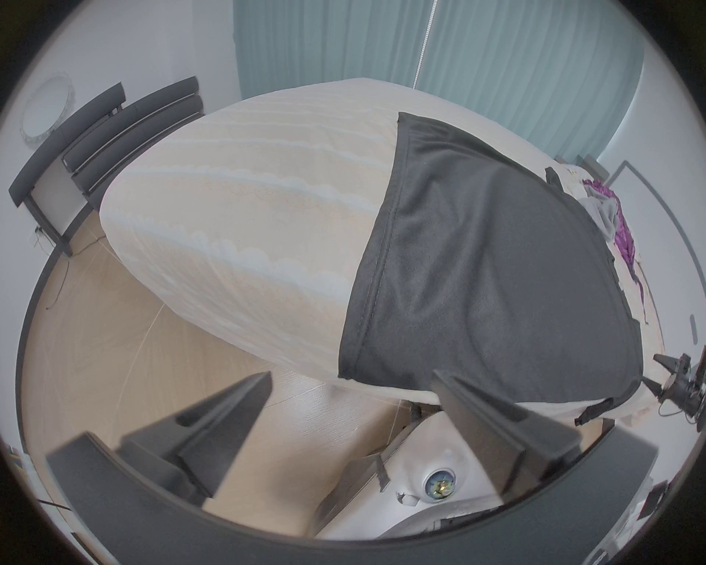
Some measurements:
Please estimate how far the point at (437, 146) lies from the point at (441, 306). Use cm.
25.5
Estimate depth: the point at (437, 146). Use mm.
231
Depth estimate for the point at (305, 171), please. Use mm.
162
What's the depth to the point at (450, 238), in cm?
13.7
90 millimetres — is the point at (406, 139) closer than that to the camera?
no
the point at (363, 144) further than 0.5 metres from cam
no
